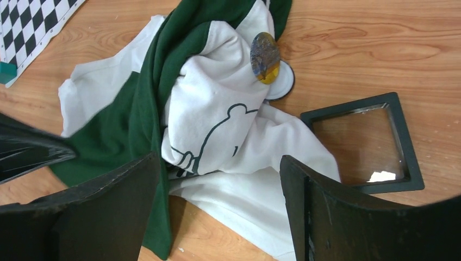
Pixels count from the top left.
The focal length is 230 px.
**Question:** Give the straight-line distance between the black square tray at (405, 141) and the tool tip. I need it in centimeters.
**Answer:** 13.0

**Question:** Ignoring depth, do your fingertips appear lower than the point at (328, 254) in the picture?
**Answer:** no

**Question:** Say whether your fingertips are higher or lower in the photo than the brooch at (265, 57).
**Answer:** lower

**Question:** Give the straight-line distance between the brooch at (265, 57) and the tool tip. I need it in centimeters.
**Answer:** 9.8

